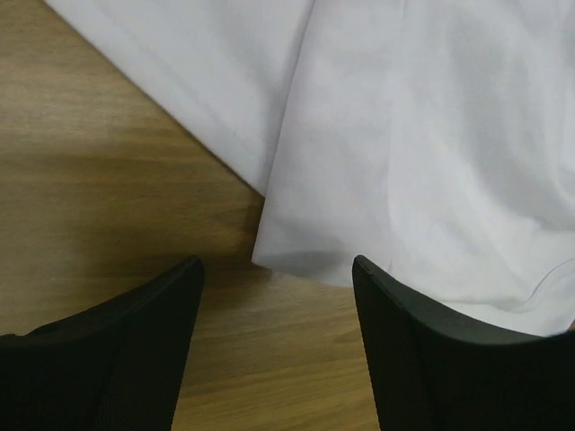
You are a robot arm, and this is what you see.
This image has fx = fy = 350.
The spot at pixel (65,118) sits twelve centimetres from the camera.
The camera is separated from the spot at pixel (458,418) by six centimetres.
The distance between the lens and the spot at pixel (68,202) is thirteen centimetres.
